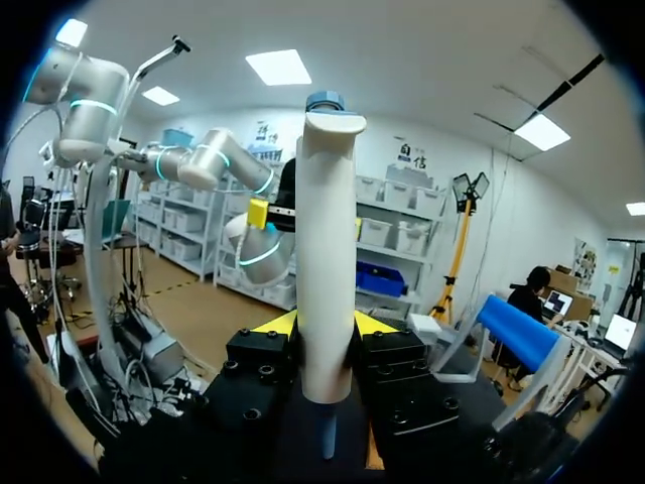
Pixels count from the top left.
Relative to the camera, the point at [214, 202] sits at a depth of 2.32 metres.
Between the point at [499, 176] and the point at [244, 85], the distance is 3.66 metres.
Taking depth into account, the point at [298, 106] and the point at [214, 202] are 1.77 metres apart.
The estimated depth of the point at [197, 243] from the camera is 2.71 metres.
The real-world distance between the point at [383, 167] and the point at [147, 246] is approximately 4.07 metres.
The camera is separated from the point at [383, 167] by 2.42 metres.
